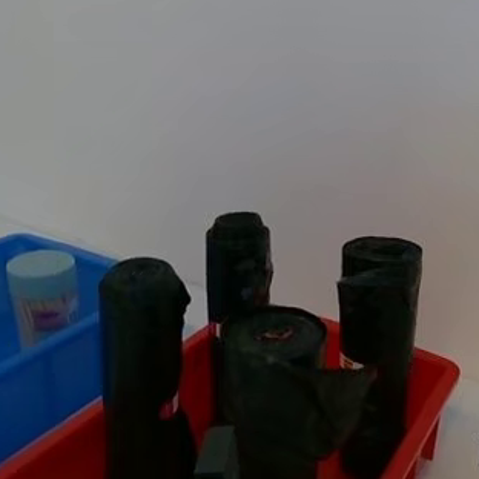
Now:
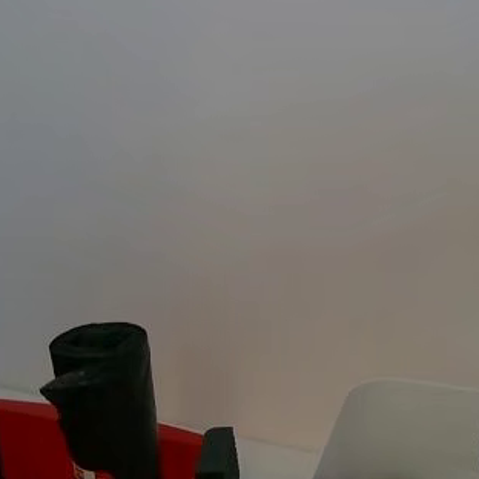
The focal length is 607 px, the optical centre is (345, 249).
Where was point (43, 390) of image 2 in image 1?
[340, 285]
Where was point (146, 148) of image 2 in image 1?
[405, 91]
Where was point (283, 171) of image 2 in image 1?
out of view
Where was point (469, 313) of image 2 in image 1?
out of view
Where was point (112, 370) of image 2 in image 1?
[397, 276]
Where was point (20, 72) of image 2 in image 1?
[300, 17]
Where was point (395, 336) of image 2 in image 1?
out of view
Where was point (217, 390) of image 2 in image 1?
[432, 325]
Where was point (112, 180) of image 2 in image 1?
[368, 119]
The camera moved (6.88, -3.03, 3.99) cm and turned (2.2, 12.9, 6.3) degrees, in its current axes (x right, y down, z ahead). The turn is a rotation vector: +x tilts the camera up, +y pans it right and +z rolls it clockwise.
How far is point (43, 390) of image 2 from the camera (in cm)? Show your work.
Match in image 1: (340, 285)
Lens distortion: small
Without the rotation = (340, 285) rotated by (-2.2, -12.9, -6.3) degrees = (206, 318)
Shift in x = 206 - 43 = 163 px
Pixels from centre = 206 - 345 = -139 px
Depth = (focal length · move right - pixels from centre · move ahead) / shift = (607 · 6.88 - (-139) · 3.99) / 163 = (4176.16 - (-554.61)) / 163 = 4730.77 / 163 = 29.0 cm
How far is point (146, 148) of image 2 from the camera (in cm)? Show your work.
Match in image 1: (405, 91)
Lens distortion: small
Without the rotation = (405, 91) rotated by (-2.2, -12.9, -6.3) degrees = (252, 117)
Shift in x = 252 - 146 = 106 px
Pixels from centre = 252 - 345 = -93 px
Depth = (focal length · move right - pixels from centre · move ahead) / shift = (607 · 6.88 - (-93) · 3.99) / 106 = (4176.16 - (-371.07)) / 106 = 4547.23 / 106 = 42.9 cm
